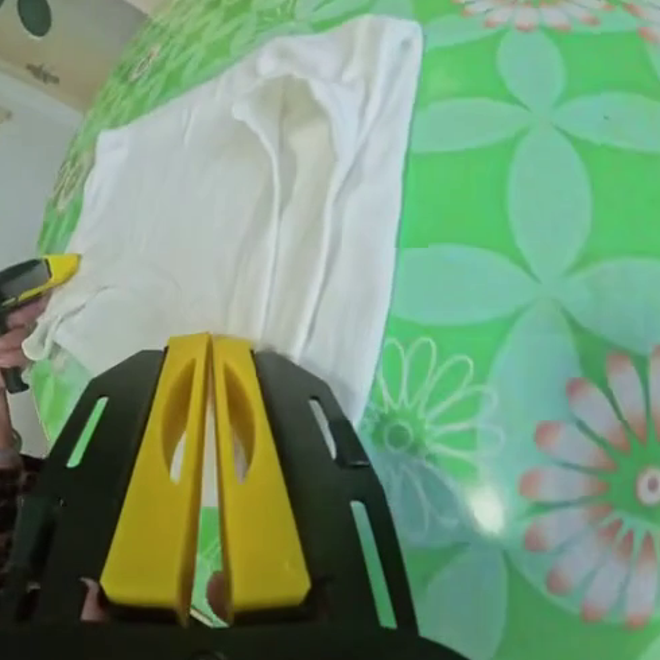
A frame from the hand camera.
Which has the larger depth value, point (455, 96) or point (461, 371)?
point (455, 96)

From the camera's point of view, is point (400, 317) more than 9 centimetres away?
yep

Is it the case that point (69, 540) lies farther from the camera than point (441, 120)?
nope

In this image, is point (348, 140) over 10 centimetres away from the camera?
yep

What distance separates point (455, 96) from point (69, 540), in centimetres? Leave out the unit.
21.6

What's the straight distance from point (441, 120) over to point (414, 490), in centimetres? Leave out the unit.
15.5

